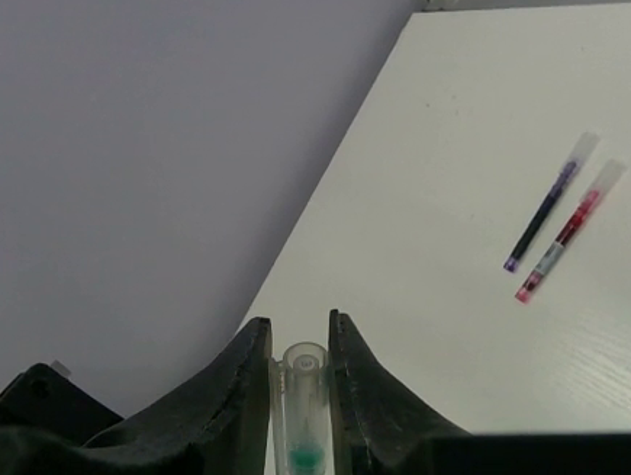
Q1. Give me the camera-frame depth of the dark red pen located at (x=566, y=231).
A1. Its depth is about 47.6 cm.

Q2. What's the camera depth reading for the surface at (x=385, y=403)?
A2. Close to 8.6 cm.

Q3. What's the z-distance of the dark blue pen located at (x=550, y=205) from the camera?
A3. Around 49.9 cm.

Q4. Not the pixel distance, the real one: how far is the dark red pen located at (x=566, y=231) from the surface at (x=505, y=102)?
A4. roughly 17.8 cm

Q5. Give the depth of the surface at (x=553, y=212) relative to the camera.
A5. 49.7 cm, roughly.

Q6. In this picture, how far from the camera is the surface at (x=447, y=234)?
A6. Depth: 57.6 cm.

